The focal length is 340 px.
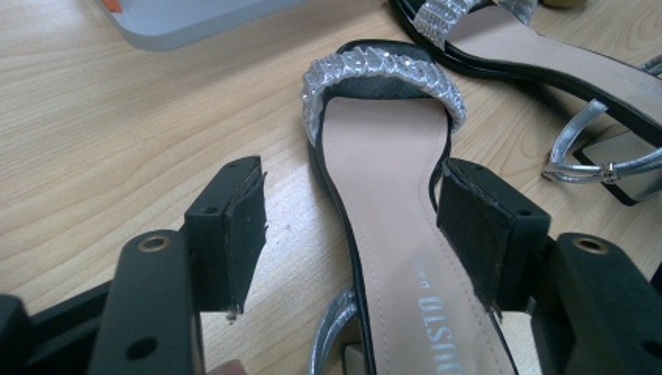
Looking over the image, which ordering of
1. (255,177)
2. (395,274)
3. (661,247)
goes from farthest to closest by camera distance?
(661,247) > (395,274) > (255,177)

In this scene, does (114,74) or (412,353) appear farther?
(114,74)

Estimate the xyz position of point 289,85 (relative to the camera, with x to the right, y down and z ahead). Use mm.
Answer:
(-27, -67, 223)

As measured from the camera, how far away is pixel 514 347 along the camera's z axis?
0.17 m

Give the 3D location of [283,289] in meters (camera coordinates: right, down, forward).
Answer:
(-0.023, 0.049, 0.162)

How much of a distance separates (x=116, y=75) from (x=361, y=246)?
18.1 cm

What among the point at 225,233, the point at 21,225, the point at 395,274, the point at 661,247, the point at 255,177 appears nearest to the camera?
the point at 225,233

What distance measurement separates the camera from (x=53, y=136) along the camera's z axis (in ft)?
0.59

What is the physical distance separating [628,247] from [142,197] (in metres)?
0.28

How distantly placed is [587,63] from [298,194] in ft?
0.70

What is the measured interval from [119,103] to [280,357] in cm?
16.5

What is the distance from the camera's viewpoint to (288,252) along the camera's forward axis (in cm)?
17.1

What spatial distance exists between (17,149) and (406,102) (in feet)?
0.70

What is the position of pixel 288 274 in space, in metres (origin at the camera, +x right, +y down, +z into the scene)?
(-0.021, 0.042, 0.166)

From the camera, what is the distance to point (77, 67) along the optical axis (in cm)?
20.1

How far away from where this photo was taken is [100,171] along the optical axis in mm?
174

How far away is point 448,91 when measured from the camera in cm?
19.2

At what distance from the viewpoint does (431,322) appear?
0.12 metres

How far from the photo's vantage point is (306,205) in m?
0.18

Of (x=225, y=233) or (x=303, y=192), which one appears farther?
(x=303, y=192)

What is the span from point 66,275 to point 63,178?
51mm

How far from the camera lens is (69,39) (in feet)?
0.69

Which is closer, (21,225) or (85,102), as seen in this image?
(21,225)
